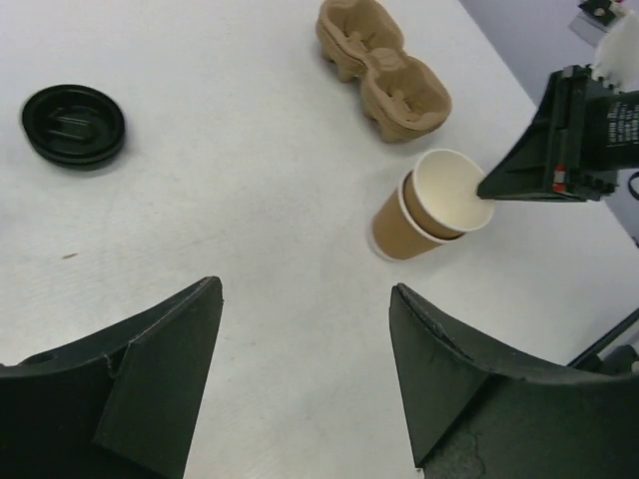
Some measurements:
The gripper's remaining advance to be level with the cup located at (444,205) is 21 cm.
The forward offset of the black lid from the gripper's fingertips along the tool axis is 26 cm.
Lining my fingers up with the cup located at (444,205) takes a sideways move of 13 cm right.
